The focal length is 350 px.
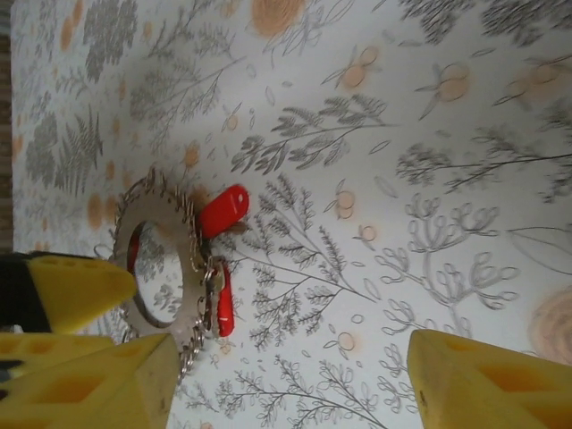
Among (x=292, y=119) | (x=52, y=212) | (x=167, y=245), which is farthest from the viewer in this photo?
(x=52, y=212)

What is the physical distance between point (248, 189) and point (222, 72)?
83 millimetres

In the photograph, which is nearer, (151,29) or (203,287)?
(203,287)

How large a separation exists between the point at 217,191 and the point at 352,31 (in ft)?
0.419

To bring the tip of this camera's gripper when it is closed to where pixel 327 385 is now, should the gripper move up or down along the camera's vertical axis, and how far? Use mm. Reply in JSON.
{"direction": "down", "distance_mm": 53}

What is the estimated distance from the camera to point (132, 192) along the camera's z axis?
0.947 feet

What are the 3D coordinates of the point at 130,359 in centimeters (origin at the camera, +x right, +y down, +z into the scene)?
(-3.4, 3.1, 7.5)

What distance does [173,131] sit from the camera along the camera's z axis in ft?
0.891

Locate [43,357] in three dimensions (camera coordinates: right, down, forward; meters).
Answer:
(-0.098, 0.057, 0.137)

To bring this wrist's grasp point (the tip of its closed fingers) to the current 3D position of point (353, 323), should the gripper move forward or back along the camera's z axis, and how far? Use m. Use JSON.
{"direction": "forward", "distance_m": 0.076}

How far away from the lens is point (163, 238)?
281 millimetres

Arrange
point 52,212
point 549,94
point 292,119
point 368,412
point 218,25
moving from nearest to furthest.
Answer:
1. point 549,94
2. point 368,412
3. point 292,119
4. point 218,25
5. point 52,212

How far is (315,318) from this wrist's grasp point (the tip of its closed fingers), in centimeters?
9.4

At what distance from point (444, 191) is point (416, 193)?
0.012 meters

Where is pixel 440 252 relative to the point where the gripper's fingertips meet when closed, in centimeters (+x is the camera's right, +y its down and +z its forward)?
(6.1, -2.0, 5.0)

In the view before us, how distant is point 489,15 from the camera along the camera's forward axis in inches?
5.17

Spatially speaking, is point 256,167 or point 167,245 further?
point 167,245

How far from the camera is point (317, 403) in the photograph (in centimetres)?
18.3

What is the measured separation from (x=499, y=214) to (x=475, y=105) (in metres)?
0.043

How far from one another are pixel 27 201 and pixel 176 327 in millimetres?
448

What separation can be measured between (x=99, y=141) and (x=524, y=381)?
15.68 inches

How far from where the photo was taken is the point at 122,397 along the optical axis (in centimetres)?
6.3

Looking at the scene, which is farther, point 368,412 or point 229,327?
point 229,327

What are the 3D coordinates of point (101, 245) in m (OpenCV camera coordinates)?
(-0.194, 0.032, 0.360)

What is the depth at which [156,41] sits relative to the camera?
28.9cm

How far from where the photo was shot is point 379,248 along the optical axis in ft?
0.527

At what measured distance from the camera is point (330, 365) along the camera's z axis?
0.178m
